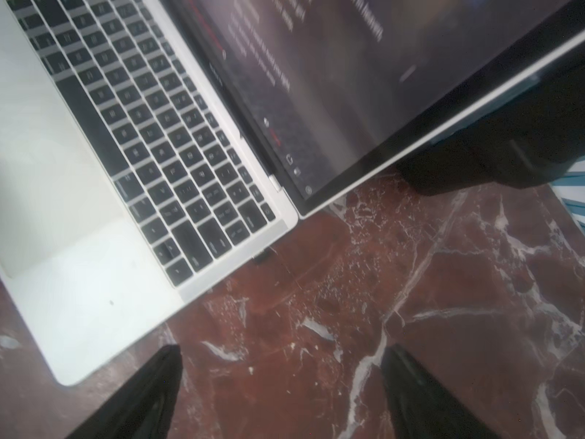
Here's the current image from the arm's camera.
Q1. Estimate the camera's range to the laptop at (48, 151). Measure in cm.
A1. ~18.8 centimetres.

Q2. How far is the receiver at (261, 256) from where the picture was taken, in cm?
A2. ~22.6 centimetres.

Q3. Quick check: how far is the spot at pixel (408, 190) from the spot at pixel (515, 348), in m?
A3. ~0.197 metres.

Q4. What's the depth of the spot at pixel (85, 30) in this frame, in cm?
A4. ~20.8 centimetres.

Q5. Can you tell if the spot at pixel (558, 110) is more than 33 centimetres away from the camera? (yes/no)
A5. No.

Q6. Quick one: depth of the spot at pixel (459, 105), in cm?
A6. ~11.6 centimetres.

